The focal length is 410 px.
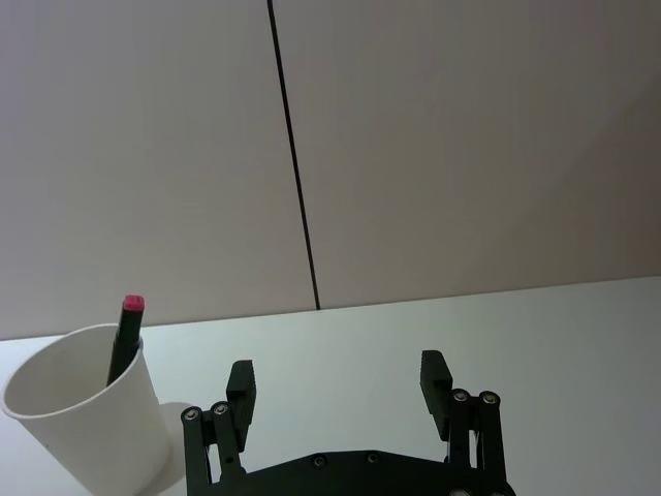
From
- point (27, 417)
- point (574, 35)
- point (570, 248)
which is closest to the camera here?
point (27, 417)

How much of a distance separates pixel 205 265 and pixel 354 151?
0.210 meters

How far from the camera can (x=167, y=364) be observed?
0.438 meters

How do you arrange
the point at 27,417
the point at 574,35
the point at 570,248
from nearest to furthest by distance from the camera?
the point at 27,417 → the point at 574,35 → the point at 570,248

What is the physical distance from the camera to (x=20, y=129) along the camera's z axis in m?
0.384

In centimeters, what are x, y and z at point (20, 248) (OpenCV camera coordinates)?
(-34.2, 0.0, 44.6)

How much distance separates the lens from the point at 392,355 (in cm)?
41.7

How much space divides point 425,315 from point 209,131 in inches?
11.88

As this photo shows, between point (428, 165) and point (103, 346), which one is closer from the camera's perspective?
point (103, 346)

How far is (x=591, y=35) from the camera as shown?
1.153ft

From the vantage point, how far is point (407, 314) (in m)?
0.467

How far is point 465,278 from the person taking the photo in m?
0.476

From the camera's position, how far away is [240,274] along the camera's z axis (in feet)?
1.534

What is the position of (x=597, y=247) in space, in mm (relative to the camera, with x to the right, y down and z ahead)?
(305, -1, 458)

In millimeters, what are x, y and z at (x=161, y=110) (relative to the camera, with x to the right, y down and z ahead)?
(-156, -129, 378)

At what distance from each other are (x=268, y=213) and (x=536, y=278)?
1.053 ft

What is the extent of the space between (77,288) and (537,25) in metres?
0.546

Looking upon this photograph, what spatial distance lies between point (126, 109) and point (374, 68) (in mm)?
232

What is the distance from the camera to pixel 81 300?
1.577ft

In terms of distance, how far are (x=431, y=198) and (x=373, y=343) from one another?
16.5 centimetres

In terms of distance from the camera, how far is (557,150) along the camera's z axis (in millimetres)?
401

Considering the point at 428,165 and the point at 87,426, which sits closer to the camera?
the point at 87,426
